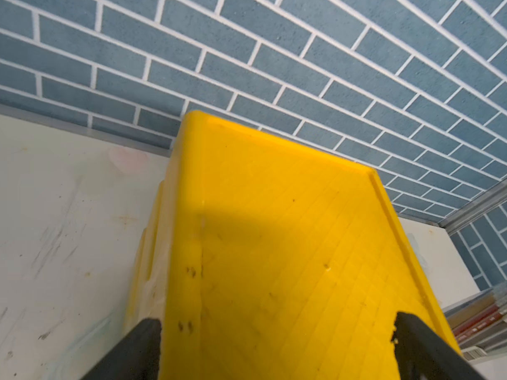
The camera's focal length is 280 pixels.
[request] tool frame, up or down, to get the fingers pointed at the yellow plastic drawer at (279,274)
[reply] down
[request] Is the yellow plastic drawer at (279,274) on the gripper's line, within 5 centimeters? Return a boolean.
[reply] true
